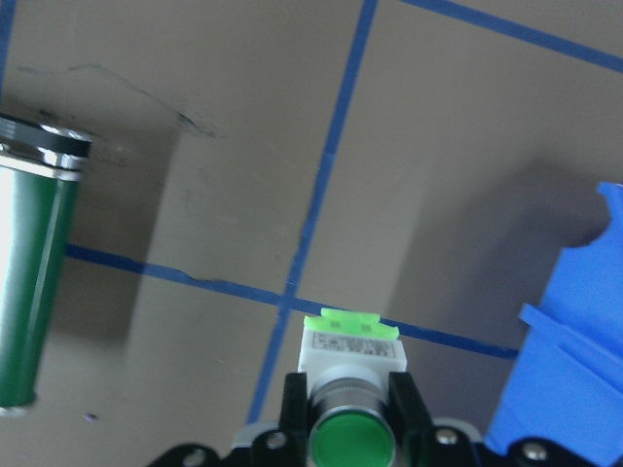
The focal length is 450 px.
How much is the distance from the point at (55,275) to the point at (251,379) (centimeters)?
about 16.7 centimeters

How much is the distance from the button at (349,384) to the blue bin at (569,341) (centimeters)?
about 23.1 centimeters

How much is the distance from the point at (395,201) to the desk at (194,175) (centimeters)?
about 15.3 centimeters

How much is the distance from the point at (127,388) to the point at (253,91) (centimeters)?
about 25.1 centimeters

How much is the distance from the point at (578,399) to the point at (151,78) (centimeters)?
about 36.4 centimeters

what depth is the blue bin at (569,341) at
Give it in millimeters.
about 311 millimeters

